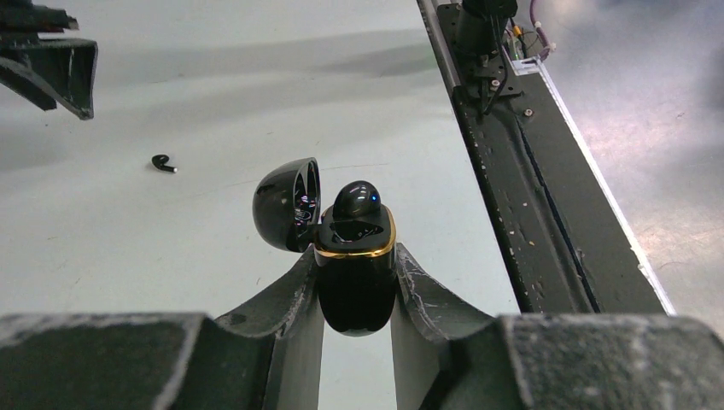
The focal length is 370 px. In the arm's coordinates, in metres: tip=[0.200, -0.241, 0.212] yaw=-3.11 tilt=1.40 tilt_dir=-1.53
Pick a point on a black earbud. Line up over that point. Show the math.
Black earbud: pixel (358, 201)
Going straight down, the gripper lands at: (360, 252)
Gap right in the picture ~ 0.002 m
Gap up in the picture ~ -0.004 m
Picture right, in the arm's axes = (cos(yaw), sin(yaw)) = (cos(-3.11), sin(-3.11)) = (-1.000, -0.032)
Picture up, in the arm's axes = (-sin(yaw), cos(yaw)) = (0.032, -1.000)
Move = gap right * picture right + gap up * picture up = 0.002 * (-1.000, -0.032) + (-0.004) * (0.032, -1.000) = (-0.002, 0.004) m
New position = tip + move = (0.200, -0.241) + (-0.002, 0.004) = (0.198, -0.237) m
Length of the move = sqrt((-0.002)**2 + 0.004**2) = 0.004 m
Lined up already (within 0.02 m)? 0.004 < 0.02, so yes
